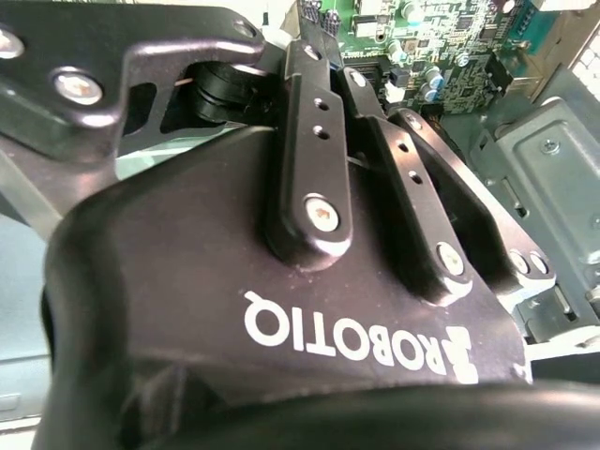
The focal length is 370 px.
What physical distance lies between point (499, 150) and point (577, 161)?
1.53 inches

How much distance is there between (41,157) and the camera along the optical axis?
0.069 metres

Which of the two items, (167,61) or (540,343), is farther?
(540,343)

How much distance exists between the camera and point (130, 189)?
0.067 metres

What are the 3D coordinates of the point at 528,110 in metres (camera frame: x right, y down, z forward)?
(0.127, -0.063, 0.203)

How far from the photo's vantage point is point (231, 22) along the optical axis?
0.355 feet

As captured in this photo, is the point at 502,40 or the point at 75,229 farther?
the point at 502,40

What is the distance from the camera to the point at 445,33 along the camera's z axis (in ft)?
0.629

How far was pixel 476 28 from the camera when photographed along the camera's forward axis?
192mm

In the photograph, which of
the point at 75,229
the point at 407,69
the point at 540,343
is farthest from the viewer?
the point at 407,69

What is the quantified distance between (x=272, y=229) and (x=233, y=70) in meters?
0.064

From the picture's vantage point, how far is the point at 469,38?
0.642 ft

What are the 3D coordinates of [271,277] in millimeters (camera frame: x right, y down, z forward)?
(-5, 10, 67)

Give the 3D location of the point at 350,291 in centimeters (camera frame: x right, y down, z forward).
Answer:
(1.0, 1.3, 7.3)

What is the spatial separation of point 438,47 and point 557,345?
0.157 metres

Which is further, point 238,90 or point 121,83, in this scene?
point 238,90

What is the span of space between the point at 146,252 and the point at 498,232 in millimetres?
89

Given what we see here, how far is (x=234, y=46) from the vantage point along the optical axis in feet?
0.345

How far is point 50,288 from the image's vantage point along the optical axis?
6.0cm

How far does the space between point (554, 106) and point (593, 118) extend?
0.018 m

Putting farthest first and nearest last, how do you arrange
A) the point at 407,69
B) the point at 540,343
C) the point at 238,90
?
the point at 407,69 > the point at 540,343 > the point at 238,90

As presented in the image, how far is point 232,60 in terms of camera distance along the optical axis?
108 millimetres

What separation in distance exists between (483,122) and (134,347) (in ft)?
0.807
